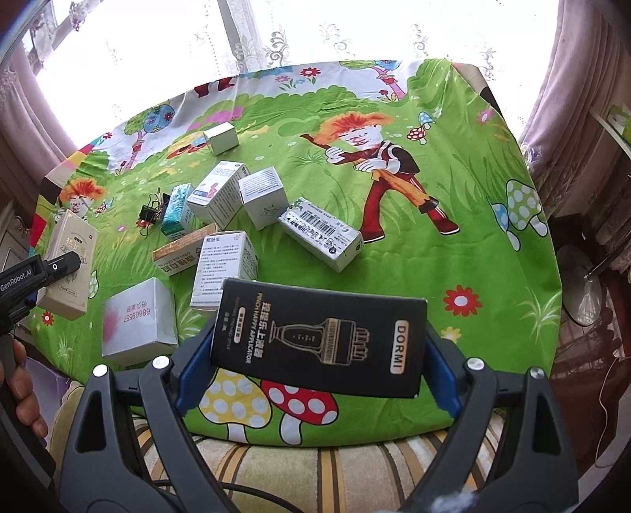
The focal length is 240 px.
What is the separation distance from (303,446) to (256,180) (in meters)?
0.24

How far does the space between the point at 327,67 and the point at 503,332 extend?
1.839 feet

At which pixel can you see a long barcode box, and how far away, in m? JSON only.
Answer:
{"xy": [320, 232], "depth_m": 0.201}

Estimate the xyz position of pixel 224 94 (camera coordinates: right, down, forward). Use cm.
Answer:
(-21.5, -34.2, 44.4)

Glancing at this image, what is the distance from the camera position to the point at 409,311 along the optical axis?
8.4 centimetres

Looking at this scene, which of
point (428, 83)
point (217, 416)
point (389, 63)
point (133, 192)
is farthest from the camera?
point (389, 63)

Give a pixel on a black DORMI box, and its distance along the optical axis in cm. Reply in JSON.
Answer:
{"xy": [320, 339], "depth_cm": 8.3}

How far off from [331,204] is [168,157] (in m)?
0.36

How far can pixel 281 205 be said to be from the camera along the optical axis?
0.759 ft

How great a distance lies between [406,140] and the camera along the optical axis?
310mm

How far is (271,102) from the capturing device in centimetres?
41.4

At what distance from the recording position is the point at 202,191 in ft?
0.76

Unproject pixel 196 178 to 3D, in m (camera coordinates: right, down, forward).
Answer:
(-0.184, -0.099, 0.320)

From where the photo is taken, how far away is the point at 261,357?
82 millimetres

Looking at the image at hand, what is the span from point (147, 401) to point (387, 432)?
15.7 cm

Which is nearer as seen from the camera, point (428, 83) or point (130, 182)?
point (428, 83)

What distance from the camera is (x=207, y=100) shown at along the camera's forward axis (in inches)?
17.65

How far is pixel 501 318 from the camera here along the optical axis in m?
0.16

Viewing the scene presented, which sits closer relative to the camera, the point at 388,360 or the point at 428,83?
the point at 388,360
